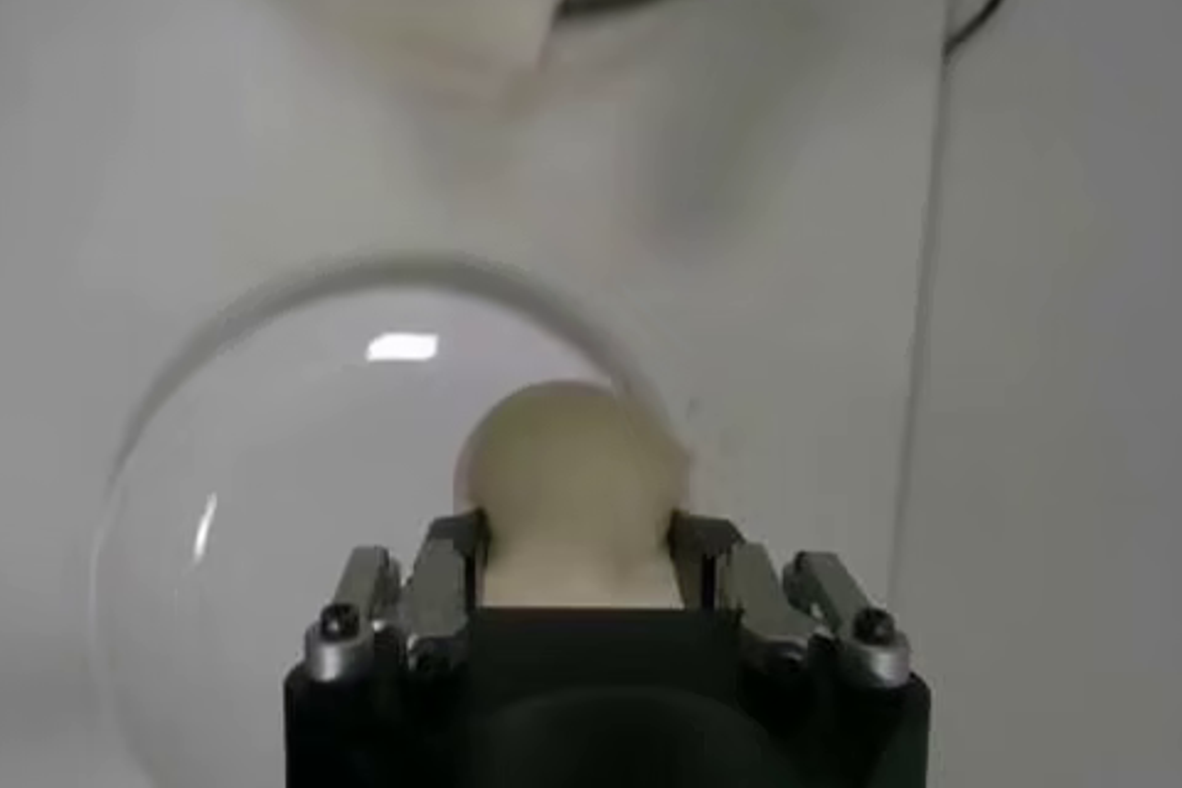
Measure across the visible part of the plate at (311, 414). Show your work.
True size ≈ 31.5 cm
Edge pixels: (107, 698), (509, 271)
Size in the image = √((509 − 107)² + (698 − 271)²) = 586 px
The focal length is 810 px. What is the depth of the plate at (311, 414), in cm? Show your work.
Distance from the camera = focal length × true size ÷ size in the image = 810 × 31.5 ÷ 586 = 43.5 cm
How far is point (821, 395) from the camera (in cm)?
51.4
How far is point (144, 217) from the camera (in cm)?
44.3
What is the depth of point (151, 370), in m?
0.44
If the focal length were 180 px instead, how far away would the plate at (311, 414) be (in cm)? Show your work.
Distance from the camera = focal length × true size ÷ size in the image = 180 × 31.5 ÷ 586 = 9.7 cm
